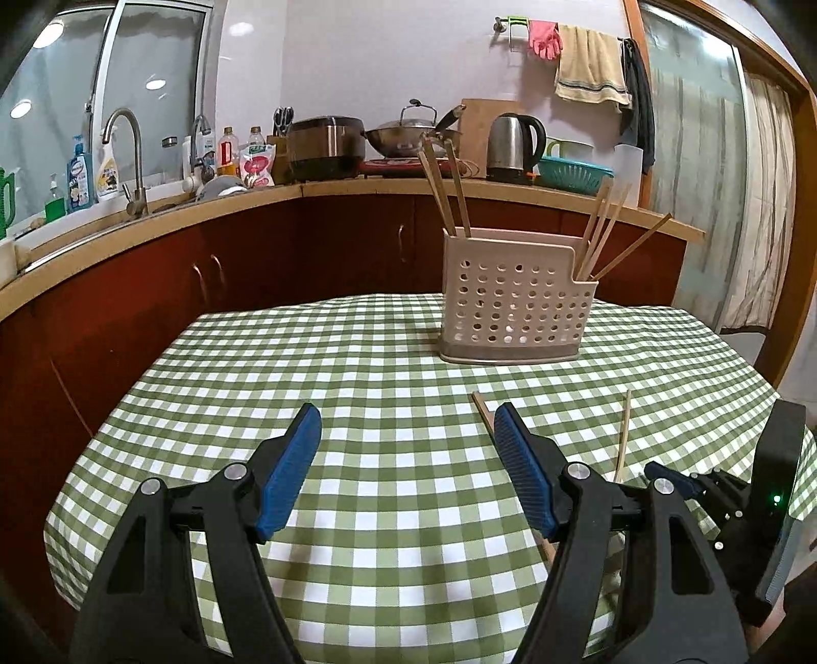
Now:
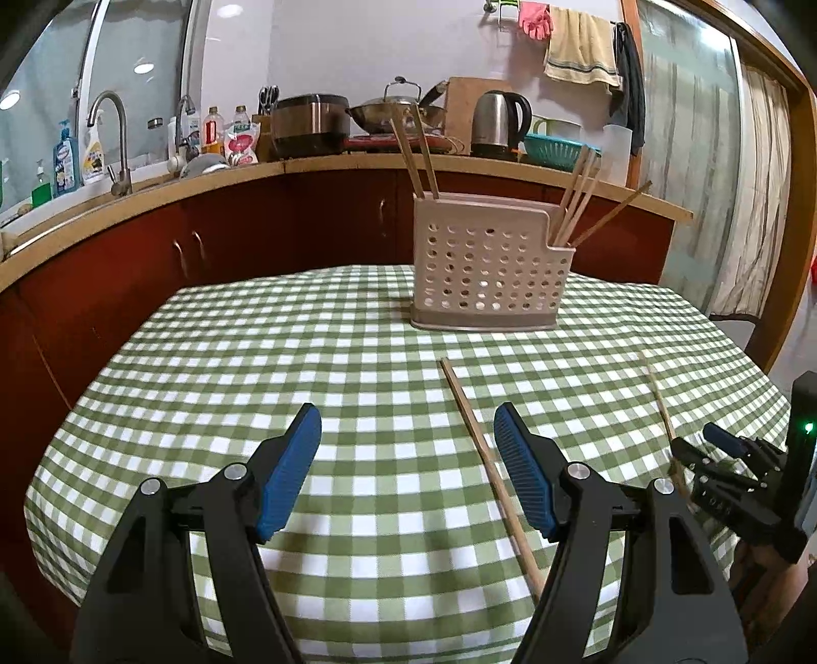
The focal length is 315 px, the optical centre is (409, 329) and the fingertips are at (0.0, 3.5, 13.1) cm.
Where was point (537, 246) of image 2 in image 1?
[564, 281]
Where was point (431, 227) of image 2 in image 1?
[462, 264]
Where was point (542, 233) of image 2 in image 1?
[568, 268]
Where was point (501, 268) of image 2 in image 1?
[529, 303]
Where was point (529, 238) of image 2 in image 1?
[556, 274]
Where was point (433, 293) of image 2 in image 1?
[463, 328]
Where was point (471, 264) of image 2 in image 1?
[500, 299]
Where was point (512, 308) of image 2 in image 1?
[539, 340]
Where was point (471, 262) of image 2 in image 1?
[501, 297]
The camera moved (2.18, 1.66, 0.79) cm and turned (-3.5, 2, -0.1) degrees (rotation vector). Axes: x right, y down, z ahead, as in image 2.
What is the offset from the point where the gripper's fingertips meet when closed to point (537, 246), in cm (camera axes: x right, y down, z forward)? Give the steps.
Match in image 1: (564, 281)
Lens distortion: too large to triangulate
Estimated depth ≈ 30.8 cm
Right of the camera ≈ 13.7 cm
Down from the camera ≈ -8.8 cm
From the fingertips = (right, down, depth) − fingertips = (13.7, -8.8, 30.8) − (0.0, 3.5, 13.1) = (13.7, -12.3, 17.7) cm
Between the fingers? no
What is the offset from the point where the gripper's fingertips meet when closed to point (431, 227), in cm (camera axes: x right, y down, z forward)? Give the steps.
Match in image 1: (462, 264)
Lens distortion: small
Corrected for the turn = (462, 264) rotated by (3.5, -2, 0.1) degrees = (452, 244)
Disparity in x = 452 − 431 = 21 px
Pixels from centre = 452 − 409 = 43 px
Depth = (focal length × move right − pixels from centre × move ahead) ÷ disparity = (315 × 2.18 − 43 × 0.79) ÷ 21 = (686.7 − 33.97) ÷ 21 = 652.73 ÷ 21 = 31.1 cm
Right of the camera ≈ 2.3 cm
Down from the camera ≈ -10.5 cm
From the fingertips = (right, down, depth) − fingertips = (2.3, -10.5, 31.1) − (0.0, 3.5, 13.1) = (2.3, -14.0, 18.0) cm
Between the fingers? no
